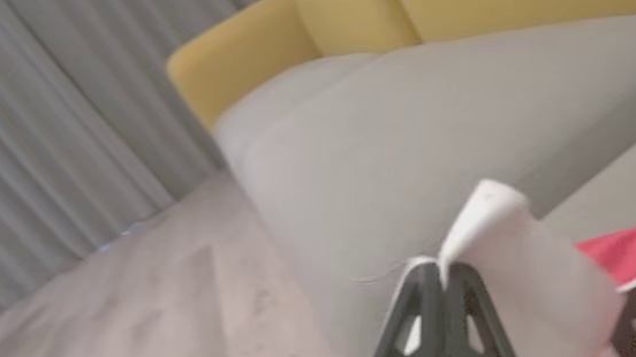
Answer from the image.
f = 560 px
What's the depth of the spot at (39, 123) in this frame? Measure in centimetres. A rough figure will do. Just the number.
341
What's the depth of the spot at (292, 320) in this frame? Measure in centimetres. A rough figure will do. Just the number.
131
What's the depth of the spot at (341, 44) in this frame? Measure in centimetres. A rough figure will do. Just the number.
225
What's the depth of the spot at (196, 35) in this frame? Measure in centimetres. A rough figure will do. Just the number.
348
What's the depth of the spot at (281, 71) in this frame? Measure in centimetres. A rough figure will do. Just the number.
271
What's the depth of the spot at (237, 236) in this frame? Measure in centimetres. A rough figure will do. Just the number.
217
